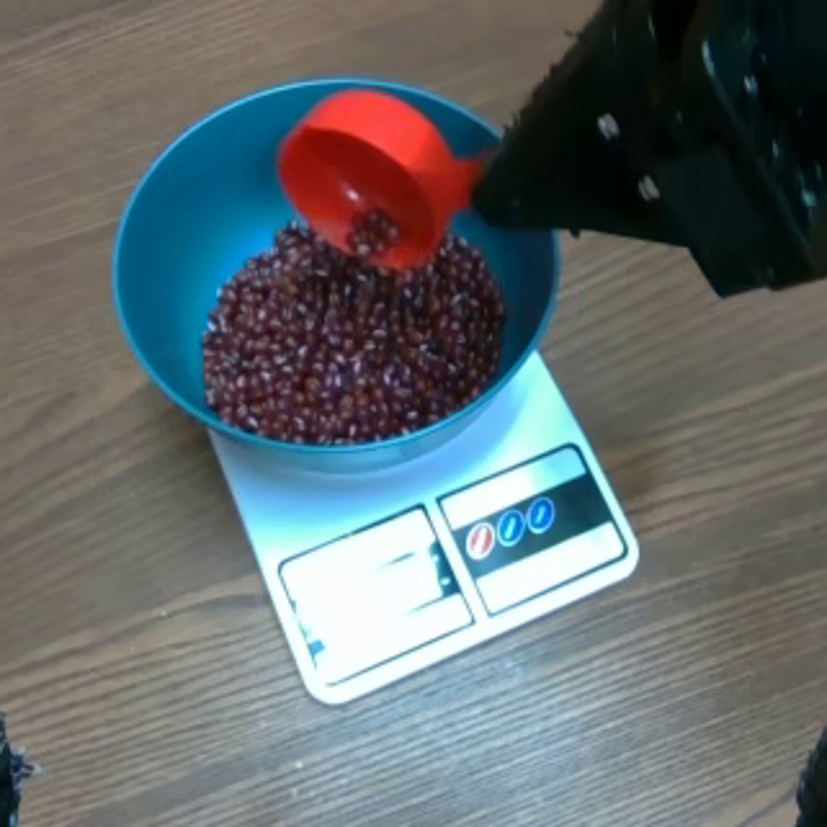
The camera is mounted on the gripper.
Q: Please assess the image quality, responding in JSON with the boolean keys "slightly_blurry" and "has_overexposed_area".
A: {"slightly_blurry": true, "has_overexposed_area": true}
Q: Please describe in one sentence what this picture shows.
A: A black gripper holds a red scoop and tips small dark red beans into a blue bowl, which rests on a white digital scale on a wood-grain surface.
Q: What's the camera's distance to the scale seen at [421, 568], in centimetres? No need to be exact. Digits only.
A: 35
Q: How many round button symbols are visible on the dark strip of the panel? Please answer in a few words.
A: Three round symbols.
